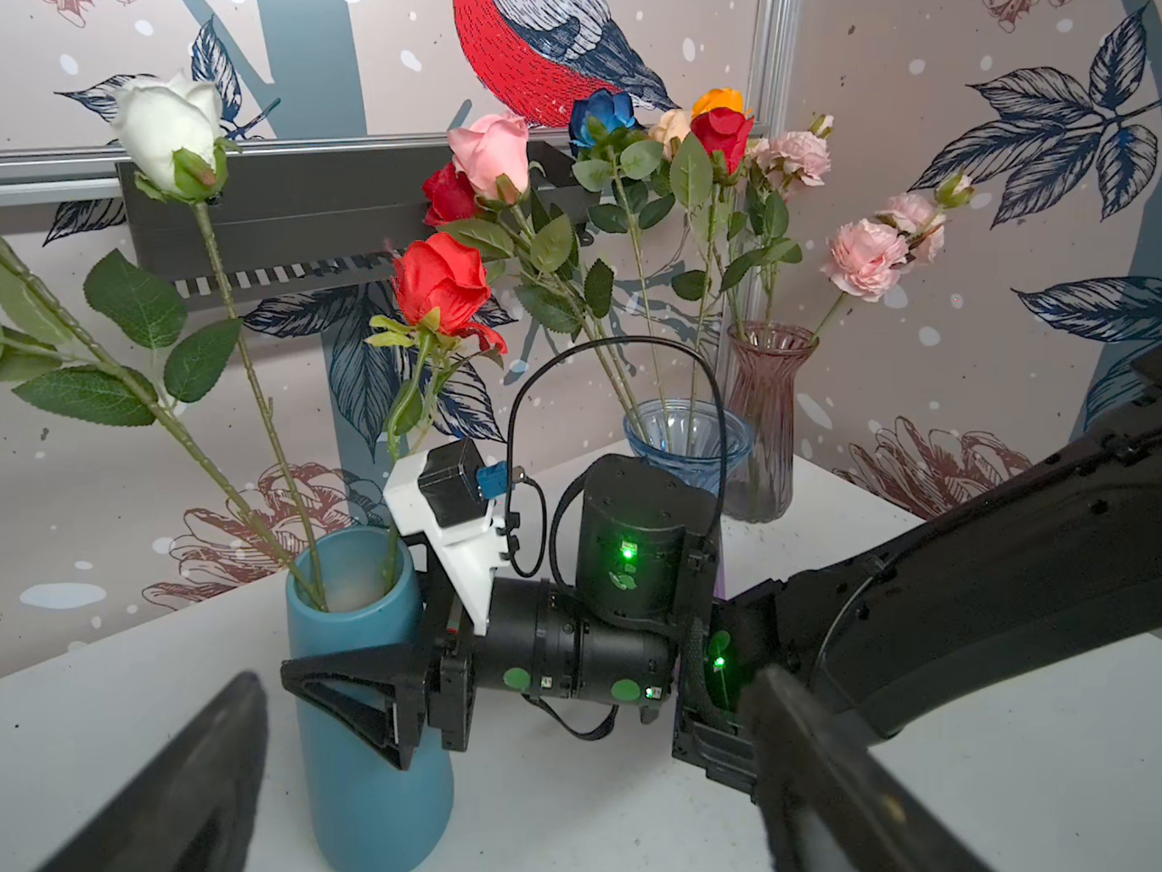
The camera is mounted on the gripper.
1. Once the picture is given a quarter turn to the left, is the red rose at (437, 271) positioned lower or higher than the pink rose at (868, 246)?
Lower.
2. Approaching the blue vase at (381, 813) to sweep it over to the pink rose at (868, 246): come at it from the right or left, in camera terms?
Left.
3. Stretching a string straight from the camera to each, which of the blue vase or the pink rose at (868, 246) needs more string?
The pink rose.
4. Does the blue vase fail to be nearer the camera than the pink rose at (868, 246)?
No.
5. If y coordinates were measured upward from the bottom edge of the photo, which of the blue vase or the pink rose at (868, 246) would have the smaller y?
The blue vase.
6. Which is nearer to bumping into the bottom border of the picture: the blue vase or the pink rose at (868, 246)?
The blue vase.
